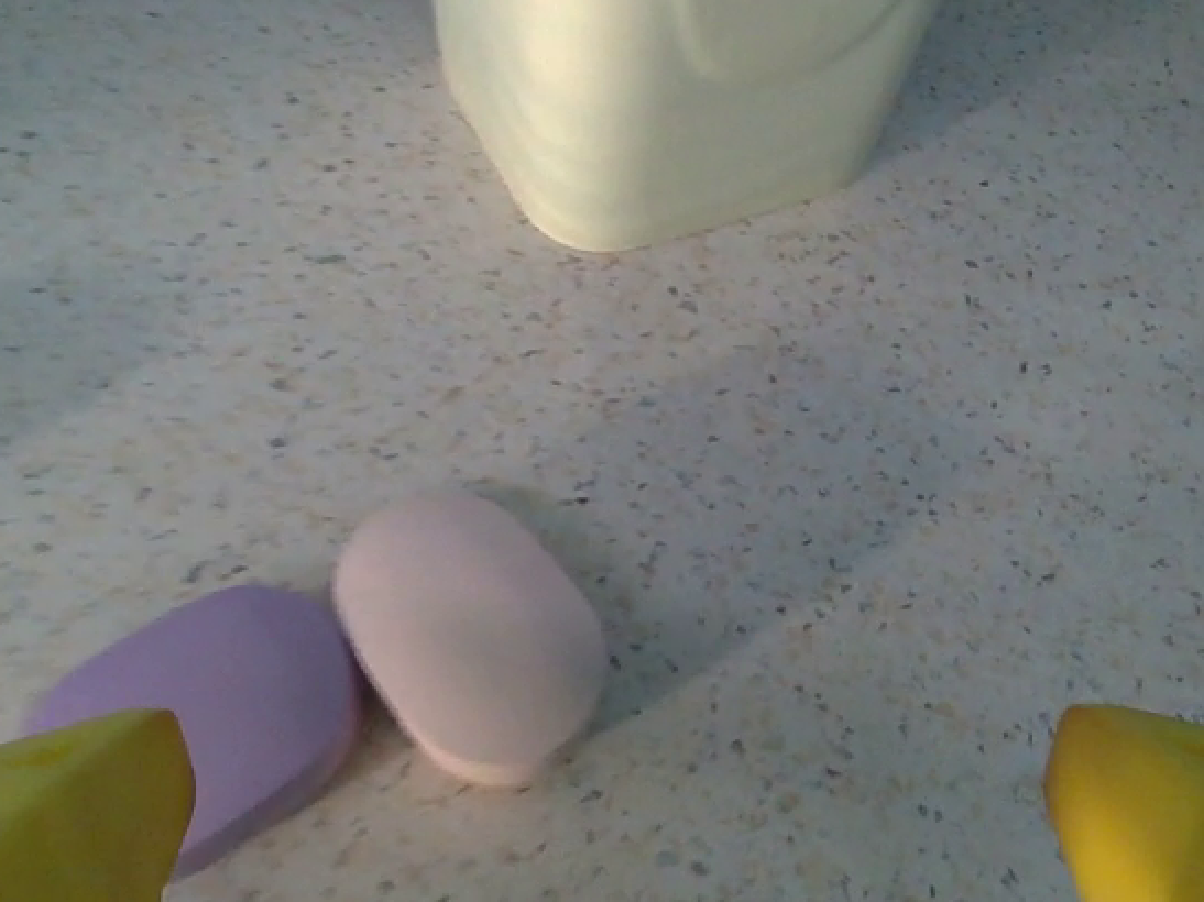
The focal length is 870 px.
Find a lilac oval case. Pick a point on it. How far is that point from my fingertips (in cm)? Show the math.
Where the fingertips would meet: at (616, 755), depth: about 9.3 cm
Lilac oval case: at (256, 674), depth: about 15.2 cm
Forward = object depth - fingertip depth = 15.2 - 9.3 = 5.9 cm
Right of the fingertips: about -6.3 cm
Down from the fingertips: about 0.8 cm
Distance = sqrt(forward^2 + right^2 + down^2) = sqrt(5.9^2 + (-6.3)^2 + 0.8^2) = 8.7 cm
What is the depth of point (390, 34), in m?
0.303
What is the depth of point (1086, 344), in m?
0.247
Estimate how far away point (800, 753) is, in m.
0.177
